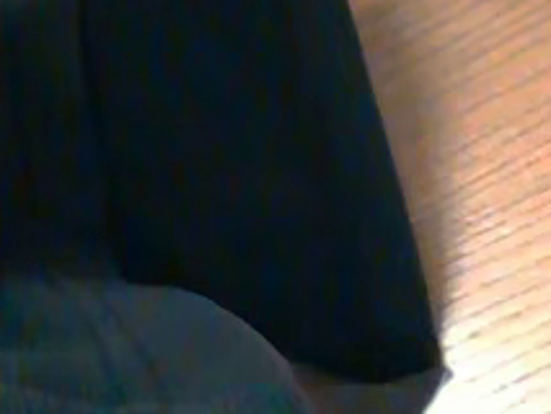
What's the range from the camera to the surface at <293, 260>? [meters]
0.223 m.

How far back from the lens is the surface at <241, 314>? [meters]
0.225 m.

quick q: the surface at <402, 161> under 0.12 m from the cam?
Nope.

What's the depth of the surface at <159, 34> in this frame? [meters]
0.222 m.

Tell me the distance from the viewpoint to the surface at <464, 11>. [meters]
0.214 m.

